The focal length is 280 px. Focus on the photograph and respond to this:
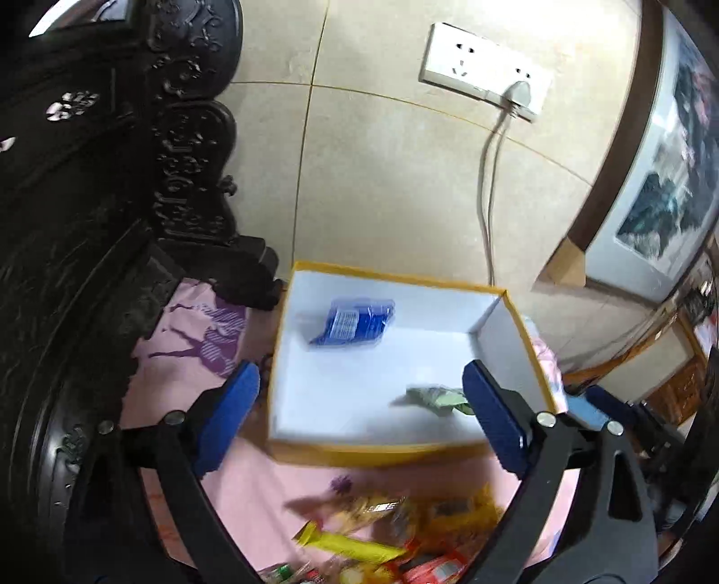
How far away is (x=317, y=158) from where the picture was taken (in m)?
0.34

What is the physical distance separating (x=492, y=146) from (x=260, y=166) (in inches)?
12.91

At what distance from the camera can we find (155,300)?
305 mm

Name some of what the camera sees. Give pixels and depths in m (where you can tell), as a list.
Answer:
- green packet (438, 399): 0.345 m
- blue snack packet (354, 321): 0.357 m
- framed painting (664, 179)
- plugged cable (518, 94)

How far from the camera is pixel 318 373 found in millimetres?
368

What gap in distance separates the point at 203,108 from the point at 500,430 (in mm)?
351

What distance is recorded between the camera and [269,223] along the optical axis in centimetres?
41.5

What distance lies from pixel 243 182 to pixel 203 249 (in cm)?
11.4

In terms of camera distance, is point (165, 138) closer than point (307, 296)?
Yes

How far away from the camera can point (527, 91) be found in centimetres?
24.0

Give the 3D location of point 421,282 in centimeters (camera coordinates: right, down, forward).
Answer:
(8.6, -0.5, 37.7)

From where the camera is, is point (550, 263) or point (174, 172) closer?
point (174, 172)

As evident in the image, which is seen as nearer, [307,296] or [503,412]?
[503,412]

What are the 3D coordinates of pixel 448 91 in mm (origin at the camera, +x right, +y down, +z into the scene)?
(113, -244, 271)

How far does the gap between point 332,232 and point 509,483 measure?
1.554 ft

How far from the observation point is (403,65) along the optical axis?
25.2 centimetres

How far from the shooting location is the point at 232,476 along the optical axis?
238mm

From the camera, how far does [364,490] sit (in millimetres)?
261
